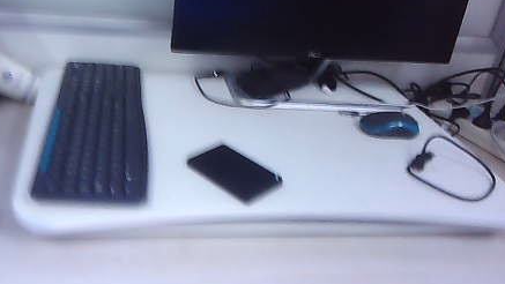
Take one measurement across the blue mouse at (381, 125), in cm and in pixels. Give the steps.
Real size ≈ 9.6 cm
Edges: (359, 125), (418, 125)
Apparent size = 418 - 359 = 59 px
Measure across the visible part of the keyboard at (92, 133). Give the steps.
Real size ≈ 14.5 cm
Edges: (47, 131), (146, 136)
Apparent size = √((146 - 47)² + (136 - 131)²) = 99 px
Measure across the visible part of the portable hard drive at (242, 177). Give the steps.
Real size ≈ 11.6 cm
Edges: (200, 153), (267, 192)
Apparent size = √((267 - 200)² + (192 - 153)²) = 78 px
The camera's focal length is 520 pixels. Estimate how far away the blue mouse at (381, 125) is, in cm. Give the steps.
Depth = focal length · real size / apparent size = 520 · 9.6 / 59 = 84.6 cm
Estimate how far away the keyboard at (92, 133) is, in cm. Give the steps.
Depth = focal length · real size / apparent size = 520 · 14.5 / 99 = 76.2 cm
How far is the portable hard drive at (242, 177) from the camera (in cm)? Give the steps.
Depth = focal length · real size / apparent size = 520 · 11.6 / 78 = 77.3 cm
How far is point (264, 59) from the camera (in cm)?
107.5
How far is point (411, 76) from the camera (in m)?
1.147
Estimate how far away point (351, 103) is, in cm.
101.3
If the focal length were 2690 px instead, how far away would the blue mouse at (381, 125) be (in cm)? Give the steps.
Depth = focal length · real size / apparent size = 2690 · 9.6 / 59 = 437.7 cm
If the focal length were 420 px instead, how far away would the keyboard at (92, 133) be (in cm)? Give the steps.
Depth = focal length · real size / apparent size = 420 · 14.5 / 99 = 61.5 cm
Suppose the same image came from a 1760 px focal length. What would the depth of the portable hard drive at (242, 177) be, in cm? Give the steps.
Depth = focal length · real size / apparent size = 1760 · 11.6 / 78 = 261.7 cm
